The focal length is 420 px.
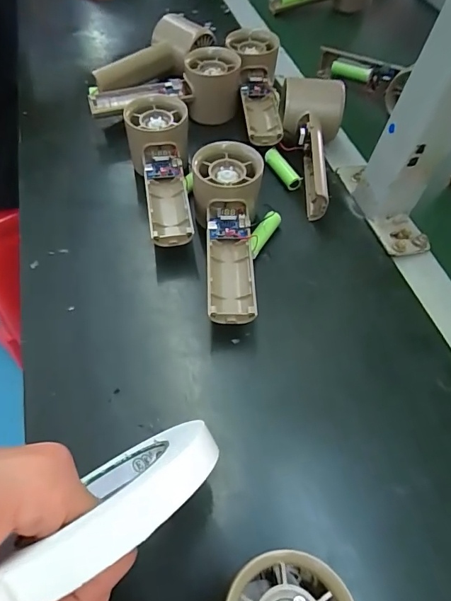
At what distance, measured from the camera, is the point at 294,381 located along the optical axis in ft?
0.978

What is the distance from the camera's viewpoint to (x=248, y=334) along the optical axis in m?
0.311

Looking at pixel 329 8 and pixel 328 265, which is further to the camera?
pixel 329 8

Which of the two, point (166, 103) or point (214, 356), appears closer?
point (214, 356)

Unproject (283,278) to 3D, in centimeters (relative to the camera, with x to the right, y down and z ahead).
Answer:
(4.7, -1.8, 34.5)

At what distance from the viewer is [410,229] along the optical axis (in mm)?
367

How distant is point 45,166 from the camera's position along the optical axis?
17.48 inches

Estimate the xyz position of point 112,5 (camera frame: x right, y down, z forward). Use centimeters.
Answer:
(-16.0, -41.6, 59.6)

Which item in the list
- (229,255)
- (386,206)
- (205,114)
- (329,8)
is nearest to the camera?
(229,255)

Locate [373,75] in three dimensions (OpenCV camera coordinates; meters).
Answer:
(0.168, -0.256, 0.493)

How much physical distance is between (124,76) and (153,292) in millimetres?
256

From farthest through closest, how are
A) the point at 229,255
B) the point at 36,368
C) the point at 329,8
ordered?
the point at 329,8, the point at 229,255, the point at 36,368

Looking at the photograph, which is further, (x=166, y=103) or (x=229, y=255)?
(x=166, y=103)

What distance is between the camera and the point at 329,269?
0.349 metres

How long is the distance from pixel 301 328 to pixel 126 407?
5.57 inches

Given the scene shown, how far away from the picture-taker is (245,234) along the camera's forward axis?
0.330 meters

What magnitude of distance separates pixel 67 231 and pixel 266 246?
0.176 metres

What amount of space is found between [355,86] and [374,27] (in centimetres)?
43.1

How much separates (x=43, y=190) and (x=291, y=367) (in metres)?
0.296

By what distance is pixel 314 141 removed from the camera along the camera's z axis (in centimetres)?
38.8

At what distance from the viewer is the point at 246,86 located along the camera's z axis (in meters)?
0.443

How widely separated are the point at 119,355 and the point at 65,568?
17.4 centimetres

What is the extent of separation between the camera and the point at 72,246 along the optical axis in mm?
355
